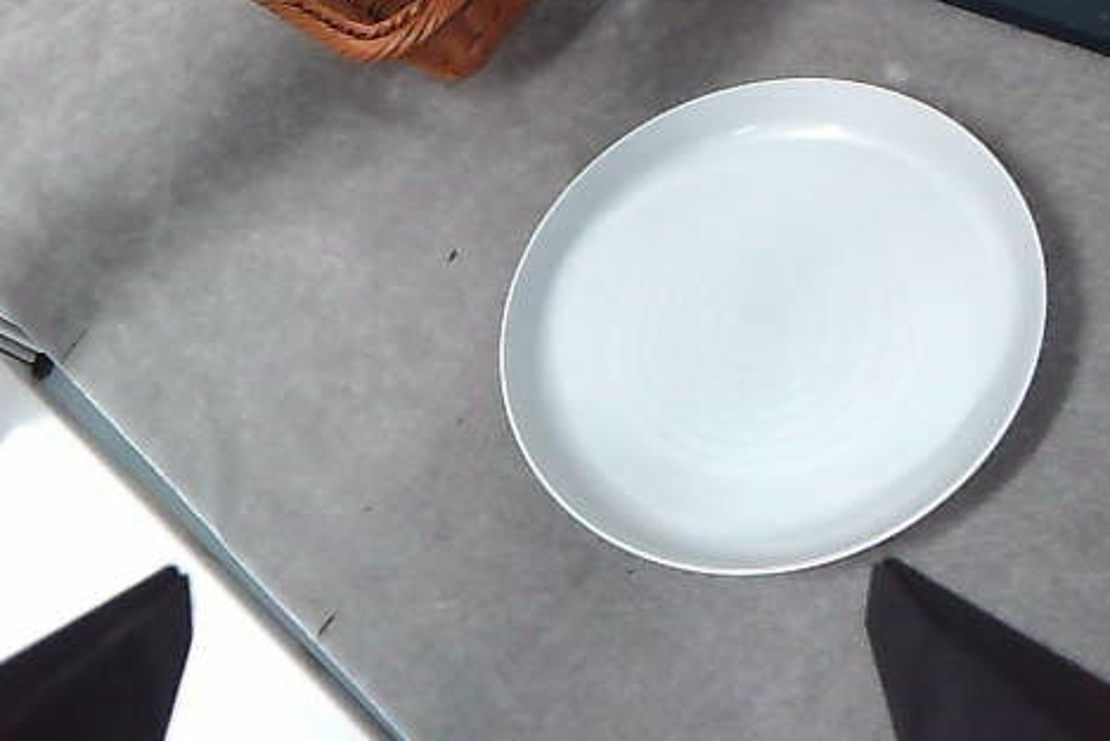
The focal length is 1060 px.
The plate measures 18.5 centimeters across.
The camera sees the plate at a depth of 37.2 centimeters.
